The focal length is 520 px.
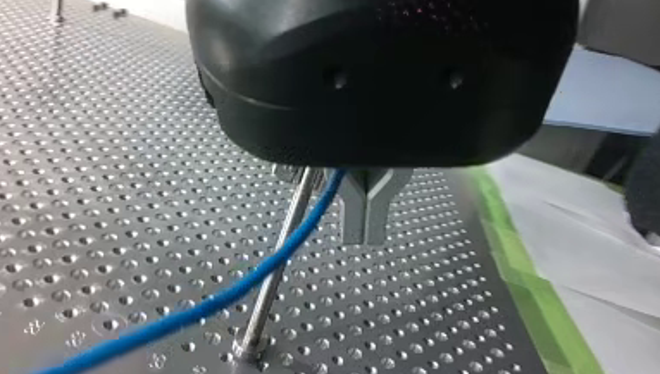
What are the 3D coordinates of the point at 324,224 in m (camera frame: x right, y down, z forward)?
(-0.004, 0.031, 0.427)

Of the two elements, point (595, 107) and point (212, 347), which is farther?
point (595, 107)

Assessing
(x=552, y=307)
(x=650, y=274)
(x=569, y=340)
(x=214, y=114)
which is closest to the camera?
(x=569, y=340)

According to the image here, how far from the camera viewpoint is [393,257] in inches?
16.28

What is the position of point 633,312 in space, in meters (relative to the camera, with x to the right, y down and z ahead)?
(0.274, 0.114, 0.474)

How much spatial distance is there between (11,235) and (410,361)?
9.52 inches

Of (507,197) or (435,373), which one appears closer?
(435,373)

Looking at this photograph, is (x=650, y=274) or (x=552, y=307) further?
(x=650, y=274)

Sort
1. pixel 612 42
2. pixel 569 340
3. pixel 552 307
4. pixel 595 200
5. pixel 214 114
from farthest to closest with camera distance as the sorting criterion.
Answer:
1. pixel 612 42
2. pixel 595 200
3. pixel 214 114
4. pixel 552 307
5. pixel 569 340

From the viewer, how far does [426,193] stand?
55.8 centimetres

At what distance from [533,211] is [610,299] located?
0.171m

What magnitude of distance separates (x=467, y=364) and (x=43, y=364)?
0.236 metres

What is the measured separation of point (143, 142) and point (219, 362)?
25.1 cm

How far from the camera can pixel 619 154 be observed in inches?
48.17

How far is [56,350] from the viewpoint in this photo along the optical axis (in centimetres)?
23.7

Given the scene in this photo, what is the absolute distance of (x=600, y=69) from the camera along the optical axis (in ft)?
3.698

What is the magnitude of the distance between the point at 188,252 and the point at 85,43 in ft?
1.349

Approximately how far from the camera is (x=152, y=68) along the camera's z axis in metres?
0.631

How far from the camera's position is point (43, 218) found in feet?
1.054

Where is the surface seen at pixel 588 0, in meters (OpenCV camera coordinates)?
(0.616, -0.443, 1.274)

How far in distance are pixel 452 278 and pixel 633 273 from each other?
0.961 feet

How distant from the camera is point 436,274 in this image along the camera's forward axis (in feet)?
1.350

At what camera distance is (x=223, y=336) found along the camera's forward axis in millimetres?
278
